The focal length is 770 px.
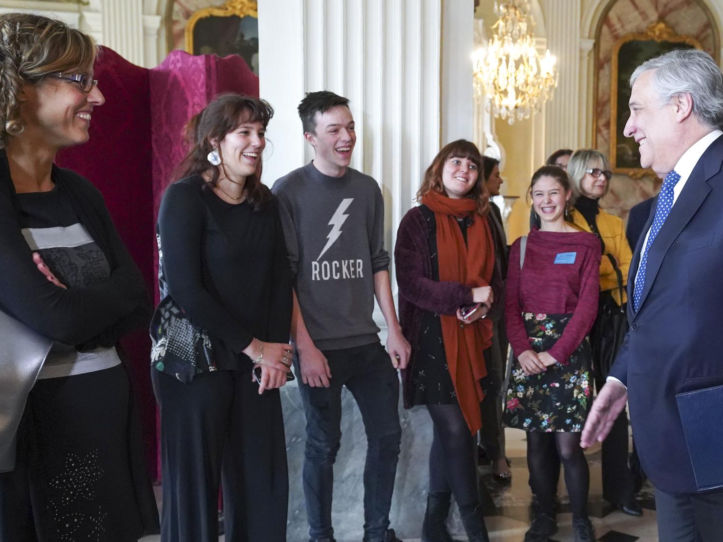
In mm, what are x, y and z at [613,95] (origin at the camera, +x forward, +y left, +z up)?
(9756, -3221, 2247)

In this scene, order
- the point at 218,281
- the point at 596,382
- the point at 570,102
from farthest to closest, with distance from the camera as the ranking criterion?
the point at 570,102
the point at 596,382
the point at 218,281

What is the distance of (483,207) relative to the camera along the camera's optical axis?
3037 millimetres

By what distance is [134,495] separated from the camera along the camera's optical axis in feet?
5.90

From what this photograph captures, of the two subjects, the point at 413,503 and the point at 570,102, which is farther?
the point at 570,102

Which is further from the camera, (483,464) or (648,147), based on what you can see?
(483,464)

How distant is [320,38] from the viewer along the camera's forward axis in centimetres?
312

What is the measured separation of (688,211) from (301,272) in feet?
5.01

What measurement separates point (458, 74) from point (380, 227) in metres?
0.80

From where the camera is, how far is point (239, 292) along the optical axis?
2.39 meters

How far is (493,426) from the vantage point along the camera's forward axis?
3.91 metres

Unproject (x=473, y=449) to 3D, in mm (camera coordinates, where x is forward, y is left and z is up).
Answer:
(2908, -424, -680)

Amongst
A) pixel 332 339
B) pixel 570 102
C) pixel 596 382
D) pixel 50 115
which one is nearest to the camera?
pixel 50 115

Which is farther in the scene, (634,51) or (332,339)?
(634,51)

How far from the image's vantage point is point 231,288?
238 cm

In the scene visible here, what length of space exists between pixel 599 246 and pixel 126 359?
1.98 meters

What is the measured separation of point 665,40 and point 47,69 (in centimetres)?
962

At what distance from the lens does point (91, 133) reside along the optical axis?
3328 mm

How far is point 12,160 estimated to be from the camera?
1679mm

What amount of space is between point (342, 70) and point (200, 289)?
1.28 meters

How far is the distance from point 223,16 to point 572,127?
4370 millimetres

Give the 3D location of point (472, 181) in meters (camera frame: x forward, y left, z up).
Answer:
(2.98, -0.43, 0.35)

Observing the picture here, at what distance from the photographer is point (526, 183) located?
32.8ft
